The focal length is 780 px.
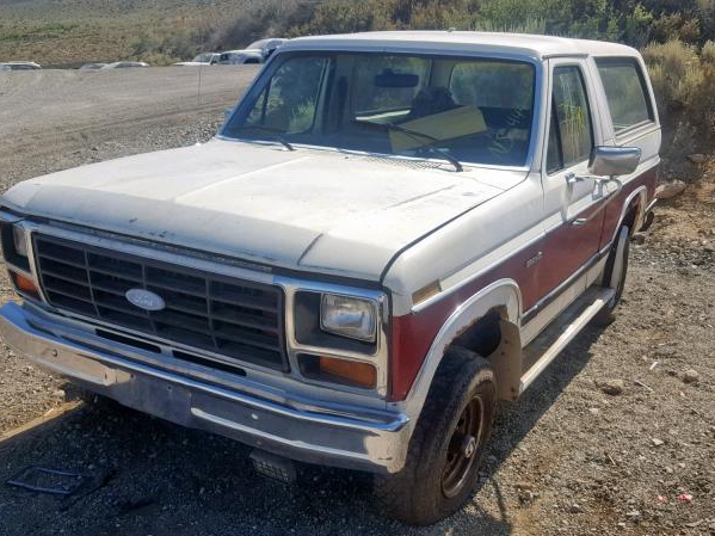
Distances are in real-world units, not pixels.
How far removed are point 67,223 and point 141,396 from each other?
0.75 metres

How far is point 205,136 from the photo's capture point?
36.7 ft

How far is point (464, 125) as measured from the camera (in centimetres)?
399

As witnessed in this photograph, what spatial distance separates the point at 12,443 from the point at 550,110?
312 centimetres

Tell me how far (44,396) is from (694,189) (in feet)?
24.7

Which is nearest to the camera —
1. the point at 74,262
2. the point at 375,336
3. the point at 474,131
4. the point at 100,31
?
the point at 375,336

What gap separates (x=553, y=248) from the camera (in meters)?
3.83

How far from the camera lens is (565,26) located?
1477cm

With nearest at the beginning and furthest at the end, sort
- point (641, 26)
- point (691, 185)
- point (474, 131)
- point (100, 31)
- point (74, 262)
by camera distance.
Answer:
point (74, 262)
point (474, 131)
point (691, 185)
point (641, 26)
point (100, 31)

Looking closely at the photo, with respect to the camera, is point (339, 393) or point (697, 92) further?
point (697, 92)

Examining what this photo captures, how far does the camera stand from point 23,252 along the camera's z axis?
332 centimetres

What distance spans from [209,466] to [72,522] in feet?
2.17

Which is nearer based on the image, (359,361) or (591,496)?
(359,361)

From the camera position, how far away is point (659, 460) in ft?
12.9

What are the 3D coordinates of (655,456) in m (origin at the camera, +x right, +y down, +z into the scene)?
(1.51, 0.95, 3.95)

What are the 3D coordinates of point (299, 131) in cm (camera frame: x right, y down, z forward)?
(-33, -76, 435)

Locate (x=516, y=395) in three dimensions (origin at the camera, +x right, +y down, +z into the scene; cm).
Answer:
(73, 59, 361)

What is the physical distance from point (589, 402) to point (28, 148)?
897cm

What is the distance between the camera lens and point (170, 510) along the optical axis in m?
3.33

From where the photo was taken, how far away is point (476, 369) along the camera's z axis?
3123 millimetres

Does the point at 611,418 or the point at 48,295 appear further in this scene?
the point at 611,418

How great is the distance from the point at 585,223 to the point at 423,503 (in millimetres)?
1938

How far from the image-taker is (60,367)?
10.6ft
